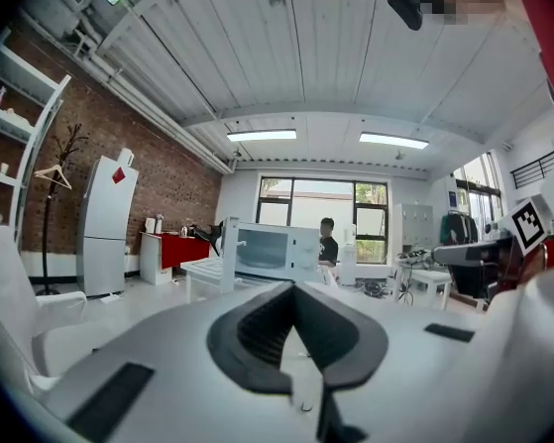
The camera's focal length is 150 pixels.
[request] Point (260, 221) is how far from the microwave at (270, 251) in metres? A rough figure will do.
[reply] 3.3
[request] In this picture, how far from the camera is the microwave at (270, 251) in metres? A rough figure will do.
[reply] 0.7
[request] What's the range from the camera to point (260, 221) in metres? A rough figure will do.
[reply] 4.0
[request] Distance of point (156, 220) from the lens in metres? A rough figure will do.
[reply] 2.2
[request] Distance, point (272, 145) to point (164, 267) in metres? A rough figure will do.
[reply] 3.0
